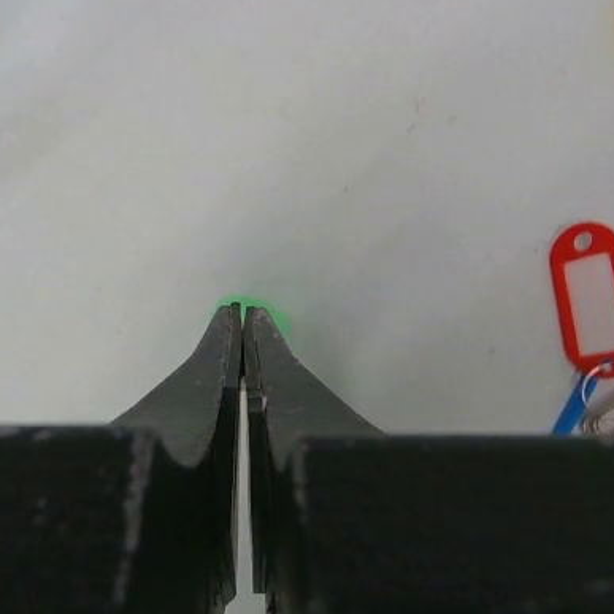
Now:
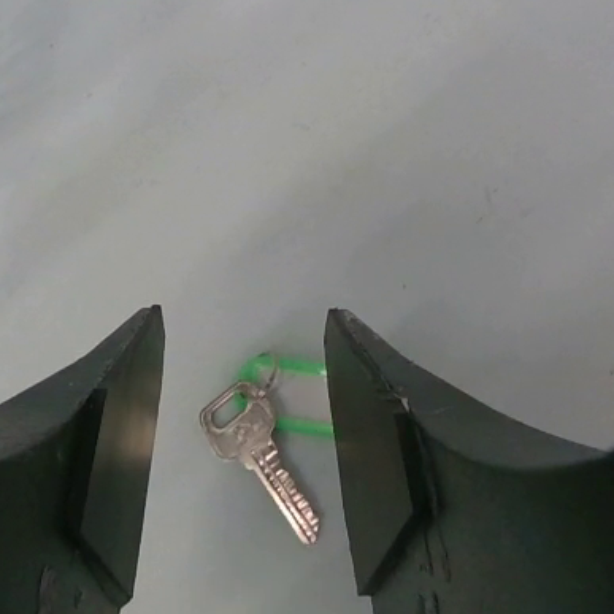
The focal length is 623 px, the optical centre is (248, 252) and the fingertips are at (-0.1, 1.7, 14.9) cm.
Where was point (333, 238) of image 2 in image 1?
[276, 152]
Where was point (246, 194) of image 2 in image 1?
[189, 118]
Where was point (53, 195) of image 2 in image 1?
out of view
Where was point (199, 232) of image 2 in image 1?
[145, 155]
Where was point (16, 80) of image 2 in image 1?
out of view
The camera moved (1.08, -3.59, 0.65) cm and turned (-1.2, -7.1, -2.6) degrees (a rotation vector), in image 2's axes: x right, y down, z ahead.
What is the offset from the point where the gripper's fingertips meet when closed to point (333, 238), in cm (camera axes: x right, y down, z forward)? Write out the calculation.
Match in image 1: (276, 152)
Lens distortion: small
With the camera's turn undone = (276, 152) rotated by (1.2, 7.1, 2.6) degrees = (359, 140)
Parallax in y = 140 − 238 = -98 px
Pixels from centre = 140 − 252 = -112 px
Depth = (focal length × move down − pixels from centre × move ahead) / parallax = (623 × (-3.59) − (-112) × 0.65) / (-98) = (-2236.57 − (-72.8)) / (-98) = -2163.77 / (-98) = 22.1 cm
Right of the camera = (x − centre x) × depth / focal length = (333 − 248) × 22.1 / 623 = 3.0 cm
Down from the camera = (y − centre y) × depth / focal length = (238 − 252) × 22.1 / 623 = -0.5 cm
From the fingertips = (right, down, depth) − fingertips = (3.0, -0.5, 22.1) − (-0.1, 1.7, 14.9) = (3.1, -2.2, 7.2) cm
Between the fingers? no
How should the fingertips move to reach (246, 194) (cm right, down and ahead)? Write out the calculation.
Match in image 1: (189, 118)
Lens distortion: small
With the camera's turn undone = (189, 118) rotated by (1.2, 7.1, 2.6) degrees = (273, 104)
Parallax in y = 104 − 194 = -90 px
Pixels from centre = 104 − 252 = -148 px
Depth = (focal length × move down − pixels from centre × move ahead) / parallax = (623 × (-3.59) − (-148) × 0.65) / (-90) = (-2236.57 − (-96.2)) / (-90) = -2140.37 / (-90) = 23.8 cm
Right of the camera = (x − centre x) × depth / focal length = (246 − 248) × 23.8 / 623 = -0.1 cm
Down from the camera = (y − centre y) × depth / focal length = (194 − 252) × 23.8 / 623 = -2.2 cm
From the fingertips = (right, down, depth) − fingertips = (-0.1, -2.2, 23.8) − (-0.1, 1.7, 14.9) = (0.0, -3.9, 8.9) cm
Between the fingers? no
